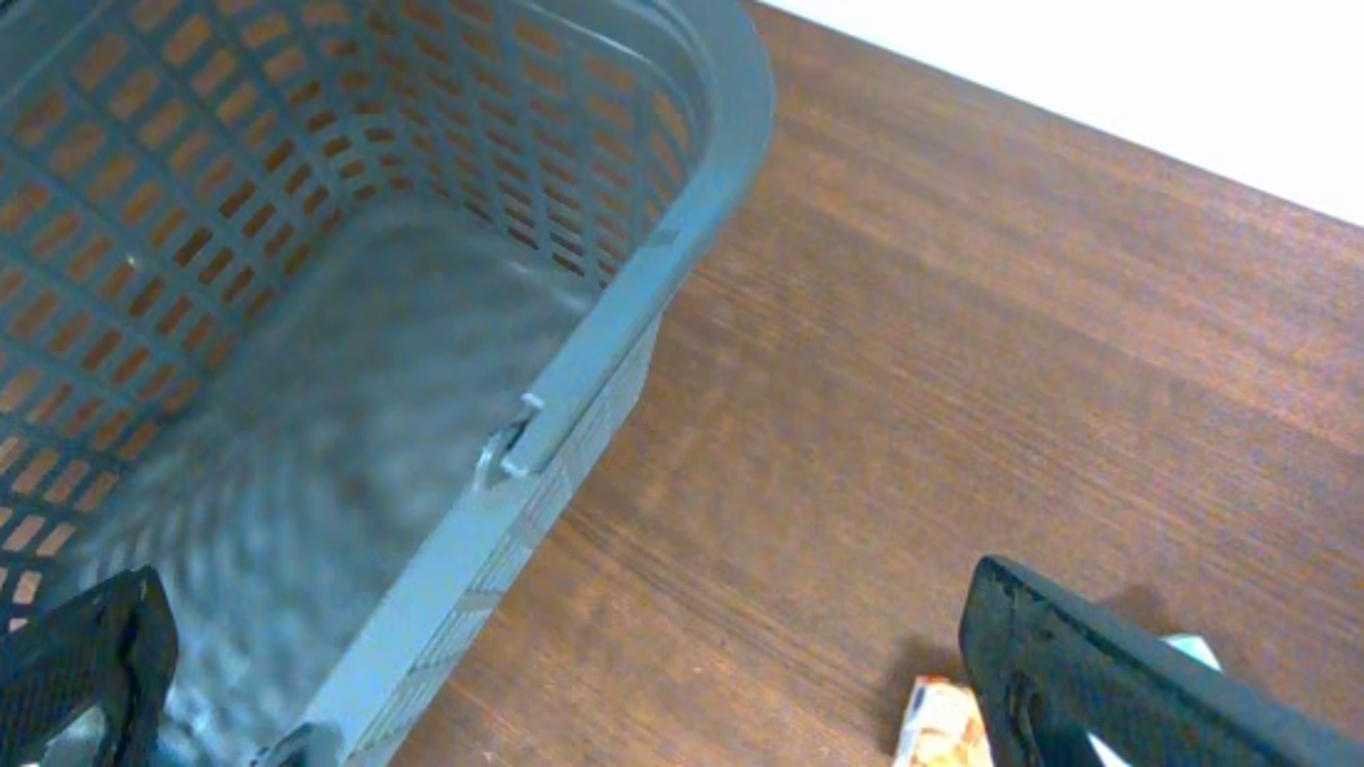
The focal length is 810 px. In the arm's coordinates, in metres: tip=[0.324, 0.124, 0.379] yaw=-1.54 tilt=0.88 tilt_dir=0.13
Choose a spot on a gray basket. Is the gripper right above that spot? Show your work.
Gray basket: pixel (251, 238)
Where the gripper would land: (649, 666)
Offset right in the image ≈ -0.228 m
Offset up in the image ≈ 0.232 m
Image right, in the arm's axes = (cos(yaw), sin(yaw)) = (cos(-1.54), sin(-1.54)) = (0.031, -1.000)
Image up, in the arm's axes = (-sin(yaw), cos(yaw)) = (1.000, 0.031)
Move = offset right · image right + offset up · image up = -0.228 · (0.031, -1.000) + 0.232 · (1.000, 0.031) = (0.225, 0.235) m
Target = tip + move = (0.324, 0.124) + (0.225, 0.235) = (0.549, 0.359) m
Distance to move = √(0.225² + 0.235²) = 0.325 m
Lined up (within 0.02 m)? 0.325 ≥ 0.02, so no
